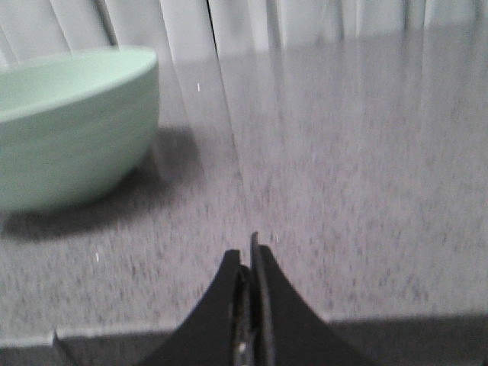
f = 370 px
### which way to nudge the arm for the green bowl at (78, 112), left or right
left

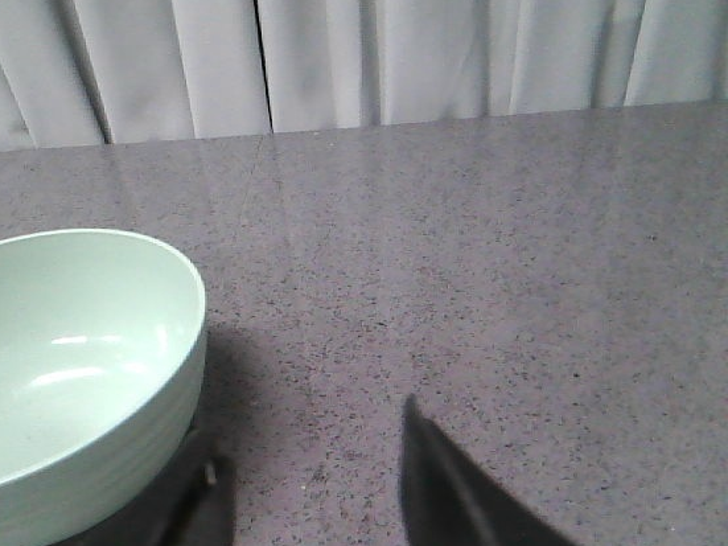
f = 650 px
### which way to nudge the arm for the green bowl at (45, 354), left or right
left

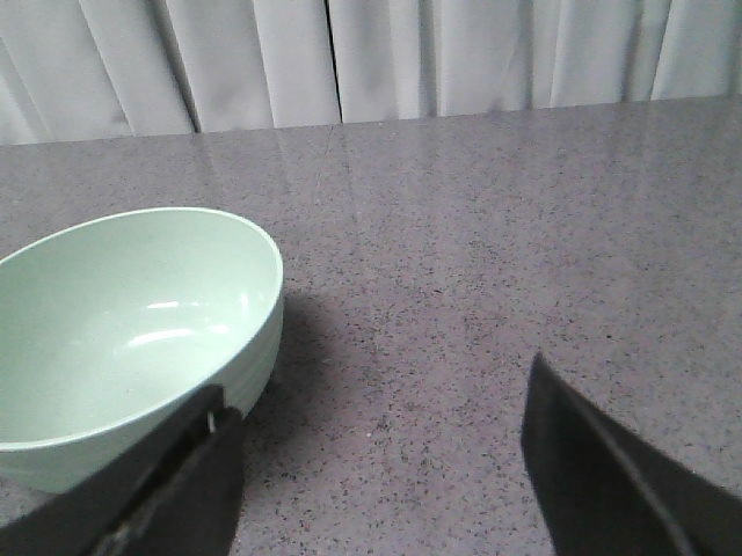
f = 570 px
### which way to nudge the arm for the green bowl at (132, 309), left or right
left

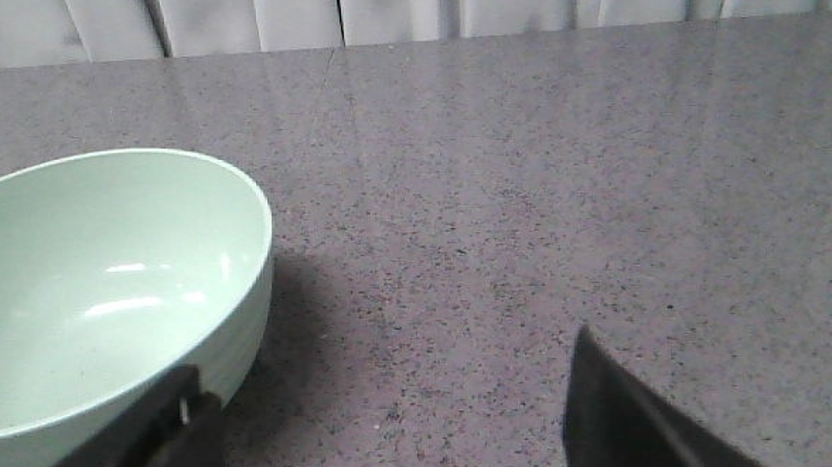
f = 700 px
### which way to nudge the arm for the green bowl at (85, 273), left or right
left

